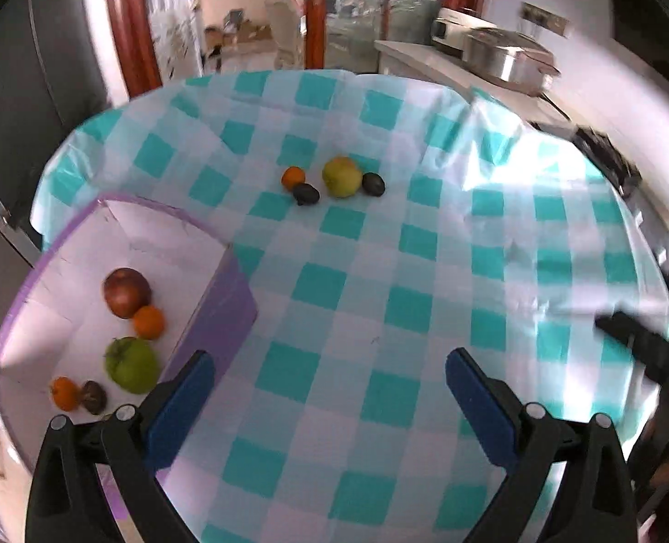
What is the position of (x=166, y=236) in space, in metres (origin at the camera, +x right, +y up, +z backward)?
(-0.197, 0.042, -0.288)

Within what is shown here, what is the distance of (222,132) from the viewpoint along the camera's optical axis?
1.346ft

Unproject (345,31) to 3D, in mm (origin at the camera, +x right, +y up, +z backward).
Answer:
(67, 1351, -1169)

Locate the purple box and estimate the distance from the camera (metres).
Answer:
(223,320), 0.225 metres

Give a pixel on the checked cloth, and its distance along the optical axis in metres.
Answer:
[378,293], 0.336 metres

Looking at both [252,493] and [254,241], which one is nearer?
[252,493]

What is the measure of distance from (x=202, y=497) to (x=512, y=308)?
0.44 m

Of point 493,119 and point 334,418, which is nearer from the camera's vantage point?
point 334,418

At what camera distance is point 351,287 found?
339mm

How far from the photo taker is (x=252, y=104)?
39.1 centimetres

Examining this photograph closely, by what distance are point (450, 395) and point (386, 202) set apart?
0.29 meters

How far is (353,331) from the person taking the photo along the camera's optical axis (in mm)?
307

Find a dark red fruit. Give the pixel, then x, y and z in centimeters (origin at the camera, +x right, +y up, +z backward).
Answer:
(127, 291), at (-23.4, -2.3, -25.8)

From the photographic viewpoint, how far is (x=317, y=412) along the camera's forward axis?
255 mm

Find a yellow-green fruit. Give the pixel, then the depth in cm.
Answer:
(342, 176), 39.2 cm

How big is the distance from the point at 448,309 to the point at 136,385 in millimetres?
361

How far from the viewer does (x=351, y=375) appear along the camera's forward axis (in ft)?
0.91

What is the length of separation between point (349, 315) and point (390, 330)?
0.05 m

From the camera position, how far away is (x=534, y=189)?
0.37 m

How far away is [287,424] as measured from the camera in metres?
0.25

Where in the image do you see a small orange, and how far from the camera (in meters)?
(148, 322), 0.262 meters

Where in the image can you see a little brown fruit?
[92, 389]

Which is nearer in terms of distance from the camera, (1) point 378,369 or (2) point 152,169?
(1) point 378,369
